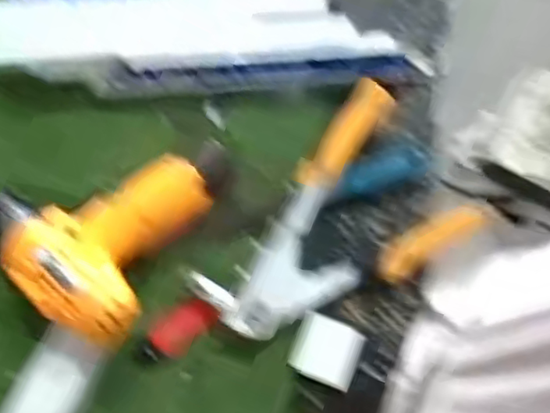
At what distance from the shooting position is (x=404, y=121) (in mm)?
580

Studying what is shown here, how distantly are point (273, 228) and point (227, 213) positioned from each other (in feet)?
0.157

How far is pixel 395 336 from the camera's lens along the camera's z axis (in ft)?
1.743

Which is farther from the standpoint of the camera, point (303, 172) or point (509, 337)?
point (303, 172)

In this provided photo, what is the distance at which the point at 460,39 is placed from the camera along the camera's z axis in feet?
4.819

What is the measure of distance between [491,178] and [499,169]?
0.033 m

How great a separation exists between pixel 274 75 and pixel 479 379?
33.9cm

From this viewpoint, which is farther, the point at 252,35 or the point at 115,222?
the point at 252,35

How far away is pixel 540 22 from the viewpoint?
1.411m

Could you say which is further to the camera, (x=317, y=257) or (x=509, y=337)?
(x=317, y=257)

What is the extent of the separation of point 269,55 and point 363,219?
17.1cm

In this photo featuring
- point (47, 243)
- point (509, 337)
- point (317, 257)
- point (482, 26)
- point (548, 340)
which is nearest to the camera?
point (548, 340)

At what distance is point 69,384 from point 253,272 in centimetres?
18.0

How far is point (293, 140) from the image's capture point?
59.9cm

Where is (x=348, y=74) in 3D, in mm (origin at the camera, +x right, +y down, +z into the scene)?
(67, -121, 578)

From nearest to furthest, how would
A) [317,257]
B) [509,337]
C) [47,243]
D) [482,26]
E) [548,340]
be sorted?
[548,340] < [509,337] < [47,243] < [317,257] < [482,26]

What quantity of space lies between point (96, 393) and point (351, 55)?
373 mm

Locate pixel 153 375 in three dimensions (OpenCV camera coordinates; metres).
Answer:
(-0.103, 0.143, 0.504)

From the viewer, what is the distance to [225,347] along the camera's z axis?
1.696 ft

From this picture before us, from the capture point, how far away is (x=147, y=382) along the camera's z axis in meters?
0.501

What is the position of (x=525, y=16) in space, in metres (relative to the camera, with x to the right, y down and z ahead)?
(0.548, -0.415, 1.402)

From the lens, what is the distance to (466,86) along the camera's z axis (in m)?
1.561

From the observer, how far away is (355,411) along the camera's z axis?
505 millimetres
